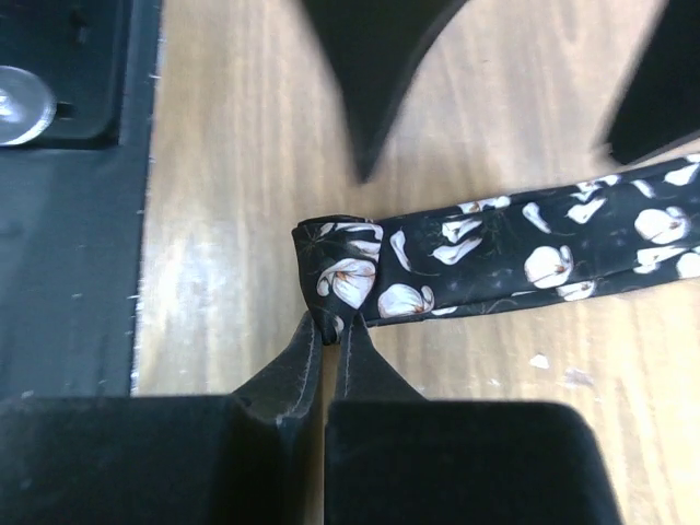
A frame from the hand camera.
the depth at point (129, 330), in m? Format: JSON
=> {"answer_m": 0.147}
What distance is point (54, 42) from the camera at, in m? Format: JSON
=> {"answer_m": 0.158}
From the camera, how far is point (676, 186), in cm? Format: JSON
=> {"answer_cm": 17.8}
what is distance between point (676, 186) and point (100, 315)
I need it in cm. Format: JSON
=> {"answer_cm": 23.0}
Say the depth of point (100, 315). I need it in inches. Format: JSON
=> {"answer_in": 5.8}
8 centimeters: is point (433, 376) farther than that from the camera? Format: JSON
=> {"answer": true}
